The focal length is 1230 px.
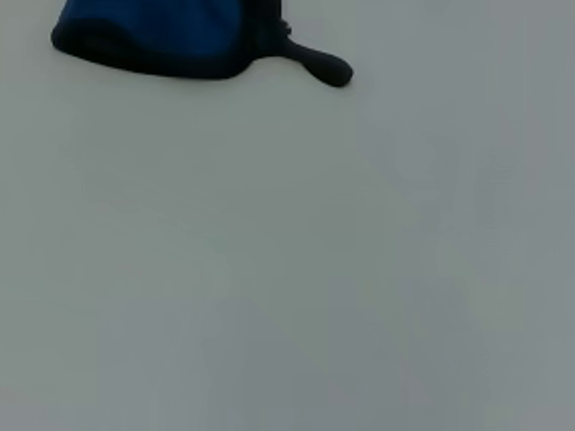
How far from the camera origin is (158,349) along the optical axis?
0.524 m

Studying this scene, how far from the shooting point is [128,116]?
0.595 metres

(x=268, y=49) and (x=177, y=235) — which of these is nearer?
(x=177, y=235)

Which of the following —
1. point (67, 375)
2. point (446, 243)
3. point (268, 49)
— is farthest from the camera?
point (268, 49)

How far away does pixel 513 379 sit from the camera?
53.0cm

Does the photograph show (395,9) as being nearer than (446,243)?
No

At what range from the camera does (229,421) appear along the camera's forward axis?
508mm

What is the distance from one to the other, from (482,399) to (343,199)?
0.378ft

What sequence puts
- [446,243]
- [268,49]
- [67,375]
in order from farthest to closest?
[268,49] > [446,243] > [67,375]

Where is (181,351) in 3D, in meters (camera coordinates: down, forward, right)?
(0.058, 0.525, -0.046)

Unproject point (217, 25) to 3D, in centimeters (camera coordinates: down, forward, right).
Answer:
(-9.5, 61.8, -3.5)

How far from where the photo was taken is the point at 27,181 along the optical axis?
1.865ft

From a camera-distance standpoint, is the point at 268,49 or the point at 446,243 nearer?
the point at 446,243

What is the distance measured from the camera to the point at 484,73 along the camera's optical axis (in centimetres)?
62.7

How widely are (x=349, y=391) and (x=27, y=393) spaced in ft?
0.444

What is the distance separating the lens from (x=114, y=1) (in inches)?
24.20

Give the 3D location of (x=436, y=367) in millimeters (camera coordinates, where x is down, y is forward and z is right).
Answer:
(65, 530, 64)

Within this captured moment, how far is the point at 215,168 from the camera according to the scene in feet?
1.905

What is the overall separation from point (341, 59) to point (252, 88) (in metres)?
0.049

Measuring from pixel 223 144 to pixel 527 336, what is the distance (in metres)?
0.167

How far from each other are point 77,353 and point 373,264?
0.139 meters

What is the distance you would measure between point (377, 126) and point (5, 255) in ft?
0.622

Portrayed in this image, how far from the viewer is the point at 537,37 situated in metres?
0.643
